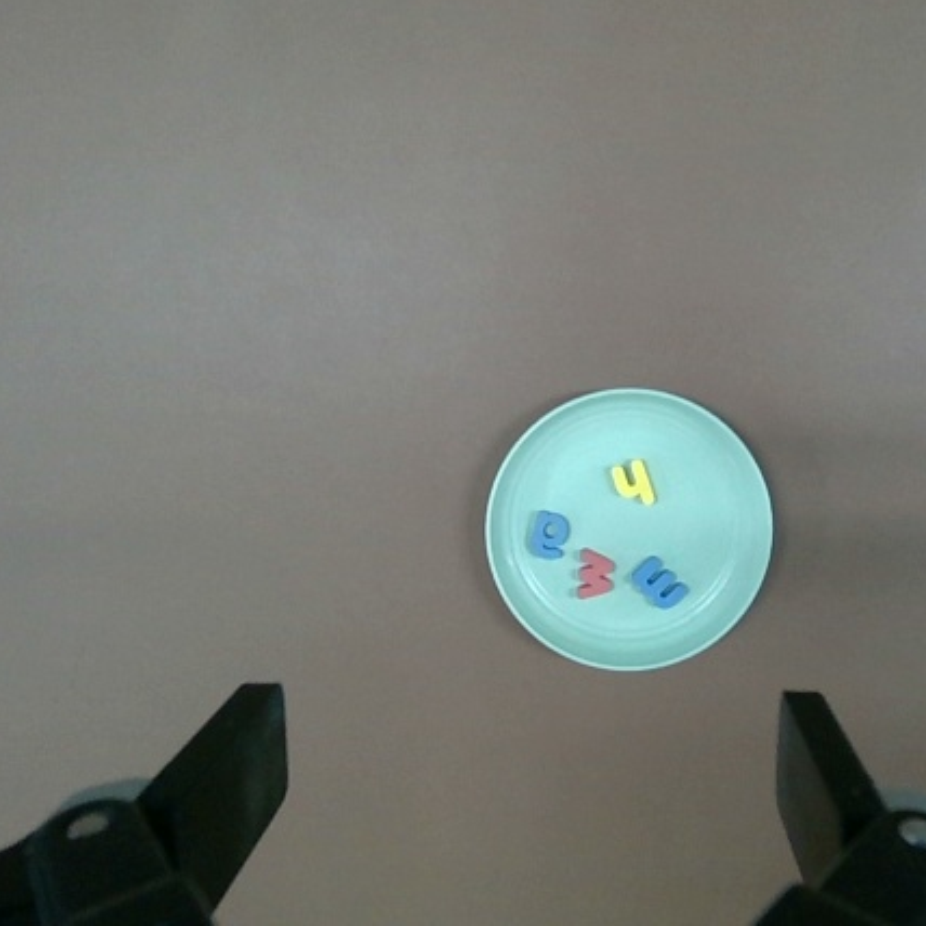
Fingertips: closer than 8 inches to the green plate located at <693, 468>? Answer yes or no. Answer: no
